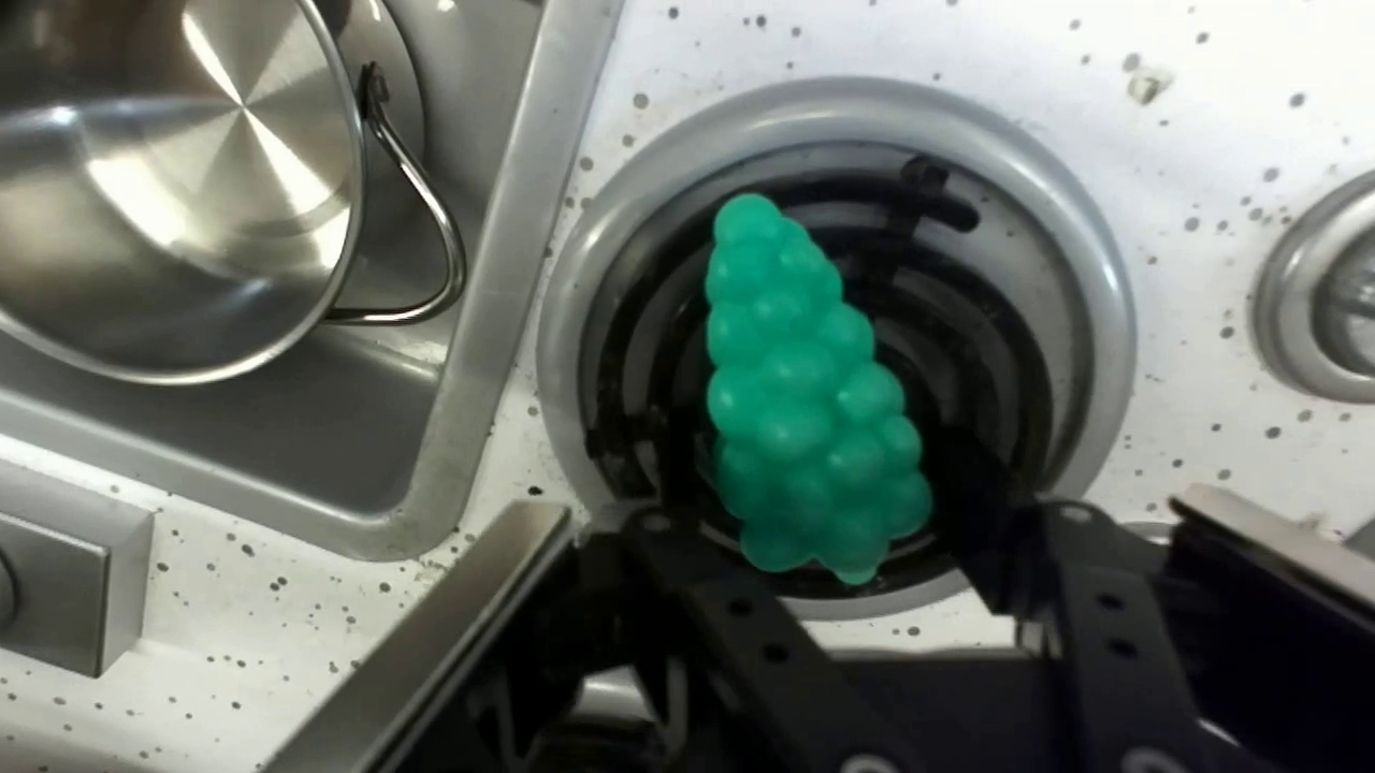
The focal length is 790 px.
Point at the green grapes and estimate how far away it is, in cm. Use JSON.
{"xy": [790, 365], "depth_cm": 14.2}
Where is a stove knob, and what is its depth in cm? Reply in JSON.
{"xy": [1344, 296], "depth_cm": 16.1}
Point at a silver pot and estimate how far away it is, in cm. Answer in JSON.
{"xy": [231, 204], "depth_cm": 21.5}
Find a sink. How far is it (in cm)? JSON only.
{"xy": [478, 369], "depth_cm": 19.5}
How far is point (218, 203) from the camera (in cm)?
21.6
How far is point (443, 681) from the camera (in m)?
0.09
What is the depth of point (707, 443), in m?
0.17
